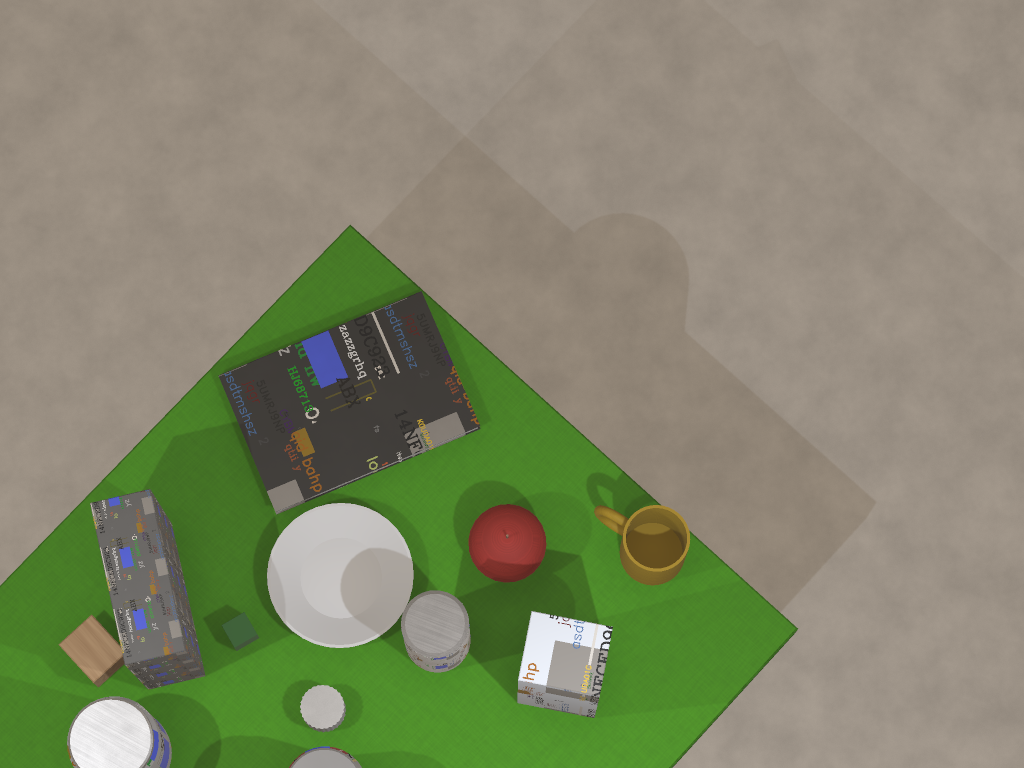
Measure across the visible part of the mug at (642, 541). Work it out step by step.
Physical size ≈ 7.7 cm
Endpoints: (642, 508), (642, 583)
Size in the image = 583 - 508 = 75 px
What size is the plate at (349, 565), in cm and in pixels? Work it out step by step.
Physical size ≈ 14.4 cm
Endpoints: (289, 626), (391, 524)
Size in the image = sqrt((391 - 289)^2 + (626 - 524)^2) = 144 px
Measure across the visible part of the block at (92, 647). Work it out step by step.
Physical size ≈ 5.8 cm
Endpoints: (75, 629), (114, 672)
Size in the image = sqrt((114 - 75)^2 + (672 - 629)^2) = 58 px
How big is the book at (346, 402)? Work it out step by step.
Physical size ≈ 22.3 cm
Endpoints: (248, 444), (450, 359)
Size in the image = sqrt((450 - 248)^2 + (444 - 359)^2) = 219 px
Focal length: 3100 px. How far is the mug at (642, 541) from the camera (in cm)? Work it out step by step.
Depth = focal length * physical size / size in the image = 3100 * 7.7 / 75 = 318.3 cm
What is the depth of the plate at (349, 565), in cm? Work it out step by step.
Depth = focal length * physical size / size in the image = 3100 * 14.4 / 144 = 310.0 cm
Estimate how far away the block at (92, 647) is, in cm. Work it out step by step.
Depth = focal length * physical size / size in the image = 3100 * 5.8 / 58 = 310.0 cm
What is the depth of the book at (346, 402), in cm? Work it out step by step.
Depth = focal length * physical size / size in the image = 3100 * 22.3 / 219 = 315.7 cm
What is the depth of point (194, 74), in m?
3.896
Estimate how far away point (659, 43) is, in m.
3.905
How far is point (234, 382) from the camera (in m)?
3.166
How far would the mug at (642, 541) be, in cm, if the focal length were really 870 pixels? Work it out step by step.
Depth = focal length * physical size / size in the image = 870 * 7.7 / 75 = 89.3 cm
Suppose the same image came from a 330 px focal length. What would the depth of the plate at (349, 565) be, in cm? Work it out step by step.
Depth = focal length * physical size / size in the image = 330 * 14.4 / 144 = 33.0 cm
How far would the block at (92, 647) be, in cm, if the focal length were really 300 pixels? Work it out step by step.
Depth = focal length * physical size / size in the image = 300 * 5.8 / 58 = 30.0 cm
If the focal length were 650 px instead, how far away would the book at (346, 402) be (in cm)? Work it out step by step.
Depth = focal length * physical size / size in the image = 650 * 22.3 / 219 = 66.2 cm
